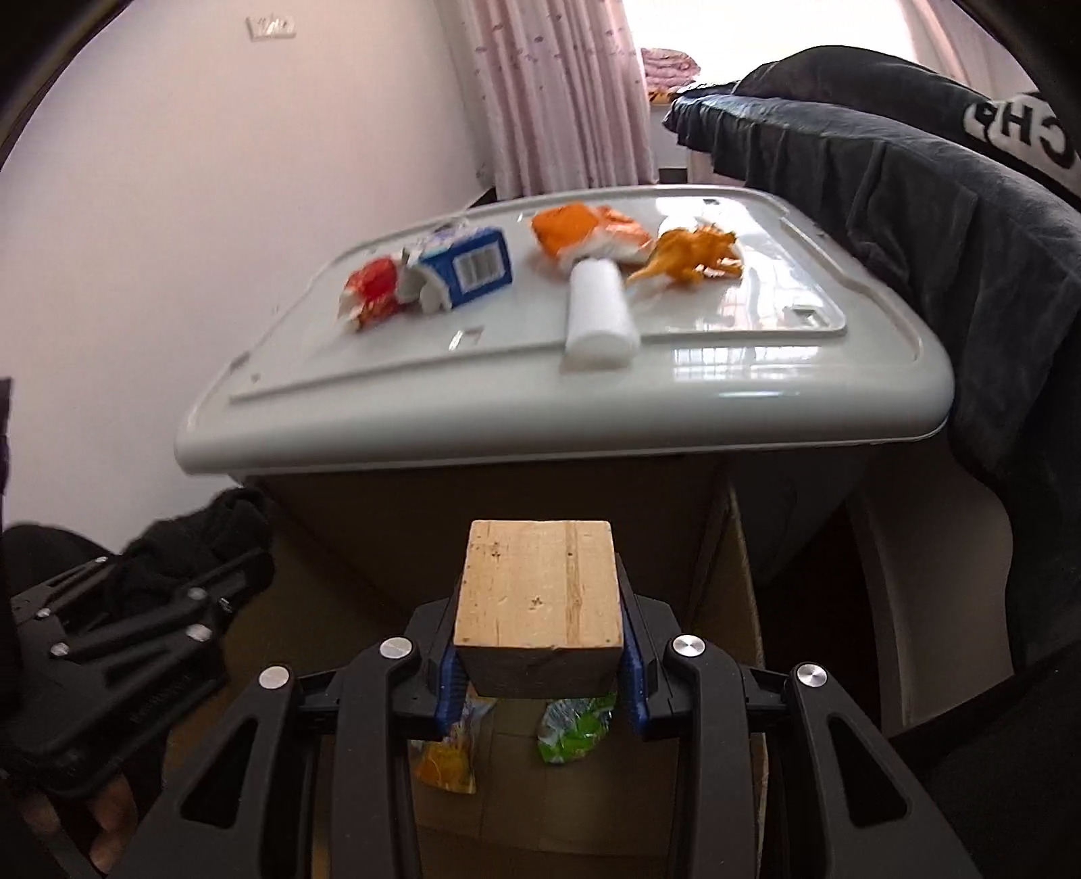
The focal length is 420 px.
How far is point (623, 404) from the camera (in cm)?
18.6
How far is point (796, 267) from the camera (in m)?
0.264
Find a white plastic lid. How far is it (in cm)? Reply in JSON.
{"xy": [472, 420], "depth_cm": 20.1}
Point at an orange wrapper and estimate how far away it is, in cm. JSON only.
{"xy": [445, 756], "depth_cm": 35.1}
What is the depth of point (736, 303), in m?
0.237
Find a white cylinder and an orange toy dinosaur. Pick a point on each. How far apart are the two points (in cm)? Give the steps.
White cylinder: at (598, 312), depth: about 21.3 cm
Orange toy dinosaur: at (696, 257), depth: about 24.8 cm
Difference in the image plane: about 9.7 cm
Depth difference = 24.8 - 21.3 = 3.5 cm
Straight-line distance = sqrt(difference in the image plane^2 + depth difference^2) = sqrt(9.7^2 + 3.5^2) = 10.3 cm
